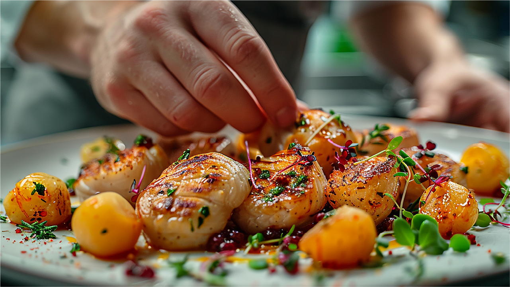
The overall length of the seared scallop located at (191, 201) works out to 2 inches.
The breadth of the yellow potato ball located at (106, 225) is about 1 inch.
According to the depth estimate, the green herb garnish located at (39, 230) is 9 inches from the camera.
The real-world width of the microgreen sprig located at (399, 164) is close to 1 inch.
